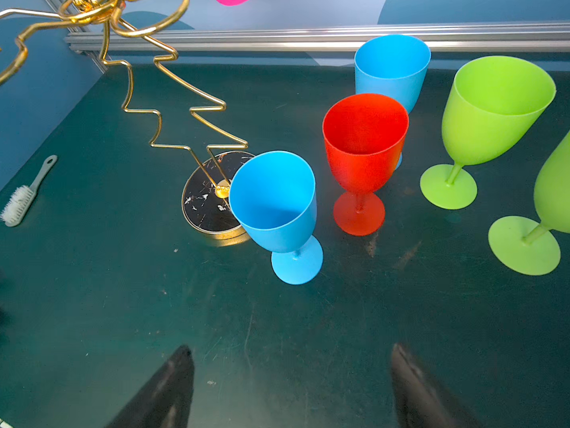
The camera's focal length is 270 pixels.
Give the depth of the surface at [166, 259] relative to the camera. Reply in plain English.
The distance from the camera to the surface at [166, 259] is 17.1 inches.
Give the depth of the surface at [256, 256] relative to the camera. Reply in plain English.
The distance from the camera to the surface at [256, 256] is 15.9 inches.
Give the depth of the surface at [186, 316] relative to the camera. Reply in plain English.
The distance from the camera to the surface at [186, 316] is 15.1 inches.
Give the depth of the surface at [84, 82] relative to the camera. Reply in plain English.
The distance from the camera to the surface at [84, 82] is 29.7 inches.
